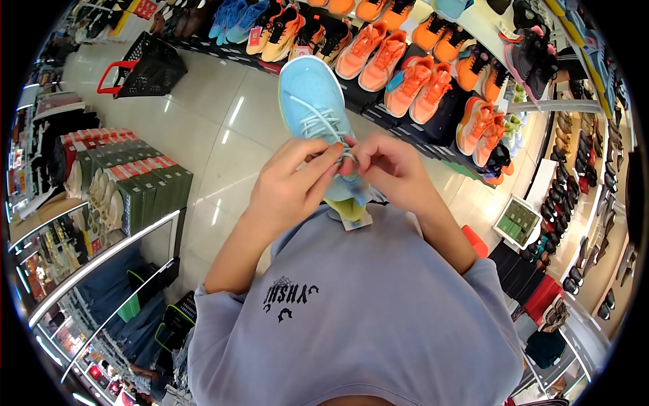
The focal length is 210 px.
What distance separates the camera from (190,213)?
1.538 metres

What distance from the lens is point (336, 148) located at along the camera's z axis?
23.1cm

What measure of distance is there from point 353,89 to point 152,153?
1.707 metres

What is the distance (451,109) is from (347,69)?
567 millimetres

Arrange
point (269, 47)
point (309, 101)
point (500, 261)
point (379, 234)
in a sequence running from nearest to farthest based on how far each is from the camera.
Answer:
point (309, 101) → point (379, 234) → point (269, 47) → point (500, 261)

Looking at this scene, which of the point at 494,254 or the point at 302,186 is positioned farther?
the point at 494,254

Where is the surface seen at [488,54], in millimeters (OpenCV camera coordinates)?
(708, -628, 518)

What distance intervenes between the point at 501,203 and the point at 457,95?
1380 millimetres

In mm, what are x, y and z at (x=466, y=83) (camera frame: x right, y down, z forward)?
(618, -511, 653)

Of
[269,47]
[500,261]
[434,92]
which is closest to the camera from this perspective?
[434,92]

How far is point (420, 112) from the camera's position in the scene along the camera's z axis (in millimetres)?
679

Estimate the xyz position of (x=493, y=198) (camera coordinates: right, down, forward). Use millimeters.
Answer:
(1625, -7, 1539)

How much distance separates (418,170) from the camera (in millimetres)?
210

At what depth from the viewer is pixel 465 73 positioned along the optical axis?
0.638 metres

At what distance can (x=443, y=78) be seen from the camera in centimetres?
55.7

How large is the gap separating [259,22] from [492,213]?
7.555ft

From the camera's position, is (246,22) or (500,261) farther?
(500,261)

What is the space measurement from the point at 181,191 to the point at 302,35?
4.685 ft

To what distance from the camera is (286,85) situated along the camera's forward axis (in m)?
0.252

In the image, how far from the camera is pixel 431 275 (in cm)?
21.6

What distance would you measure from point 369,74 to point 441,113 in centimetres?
44.8

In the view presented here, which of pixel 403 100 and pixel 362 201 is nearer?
pixel 362 201

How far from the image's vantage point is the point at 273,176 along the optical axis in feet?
0.664
